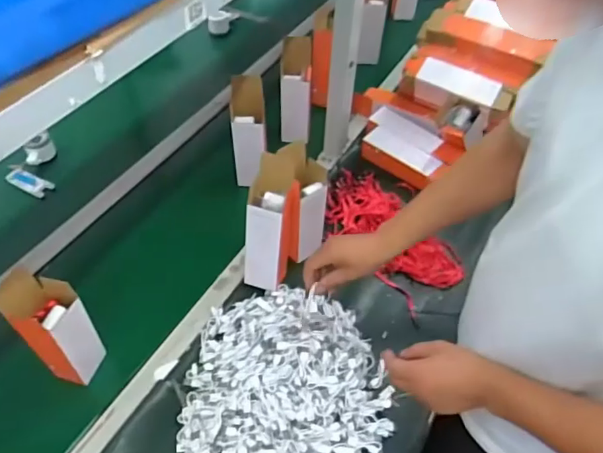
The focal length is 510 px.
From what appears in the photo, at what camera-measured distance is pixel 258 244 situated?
0.895 metres

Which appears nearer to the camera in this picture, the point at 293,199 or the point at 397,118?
the point at 293,199

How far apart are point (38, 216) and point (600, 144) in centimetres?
110.1

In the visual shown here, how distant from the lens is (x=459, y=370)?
62.8 cm

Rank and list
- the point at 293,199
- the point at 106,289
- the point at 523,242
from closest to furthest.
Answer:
the point at 523,242
the point at 293,199
the point at 106,289

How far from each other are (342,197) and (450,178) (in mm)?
351

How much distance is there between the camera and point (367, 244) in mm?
795

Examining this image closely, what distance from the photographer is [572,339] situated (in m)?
0.528

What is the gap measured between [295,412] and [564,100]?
551 mm

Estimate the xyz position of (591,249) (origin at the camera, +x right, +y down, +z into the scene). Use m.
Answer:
(0.274, 0.022, 0.484)

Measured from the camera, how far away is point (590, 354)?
1.662ft

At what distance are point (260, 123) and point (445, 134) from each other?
40.5cm

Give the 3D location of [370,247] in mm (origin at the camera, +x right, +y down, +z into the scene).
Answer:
(107, 32, 794)

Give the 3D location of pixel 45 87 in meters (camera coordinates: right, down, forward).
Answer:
(-0.235, -0.128, 0.471)

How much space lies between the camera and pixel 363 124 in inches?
48.66

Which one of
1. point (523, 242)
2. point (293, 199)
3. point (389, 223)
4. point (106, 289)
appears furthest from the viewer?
point (106, 289)

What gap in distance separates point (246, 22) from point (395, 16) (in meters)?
0.458

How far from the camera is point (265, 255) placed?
904 millimetres

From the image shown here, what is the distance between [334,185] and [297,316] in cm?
36.1

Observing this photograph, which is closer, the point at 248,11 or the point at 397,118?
the point at 397,118

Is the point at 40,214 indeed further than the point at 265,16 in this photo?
No

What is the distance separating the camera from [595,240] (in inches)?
18.85

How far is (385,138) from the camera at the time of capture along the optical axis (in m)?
1.197
